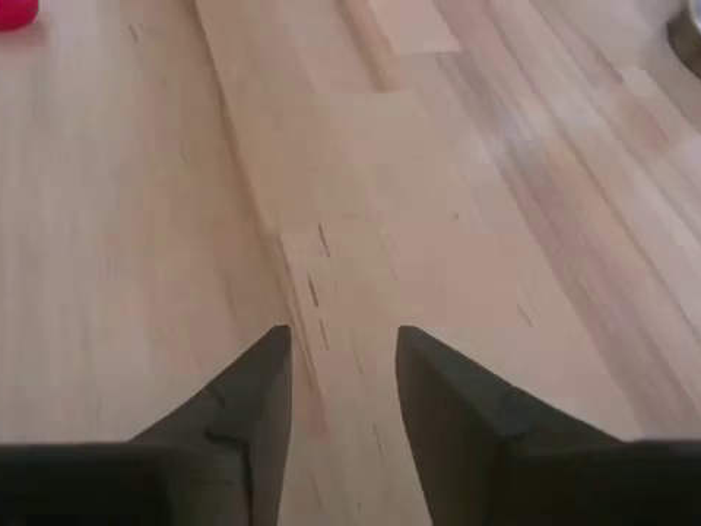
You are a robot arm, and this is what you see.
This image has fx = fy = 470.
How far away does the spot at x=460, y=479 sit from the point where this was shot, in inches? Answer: The camera is 3.0 in from the spot at x=460, y=479.
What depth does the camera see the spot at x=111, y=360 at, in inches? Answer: The spot at x=111, y=360 sits about 5.3 in away.
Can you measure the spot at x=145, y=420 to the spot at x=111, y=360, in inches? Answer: 0.8 in or so.
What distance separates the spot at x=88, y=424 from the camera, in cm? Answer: Its depth is about 12.5 cm.
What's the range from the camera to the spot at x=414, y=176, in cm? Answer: Approximately 20.6 cm.
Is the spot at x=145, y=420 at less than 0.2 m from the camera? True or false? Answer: true
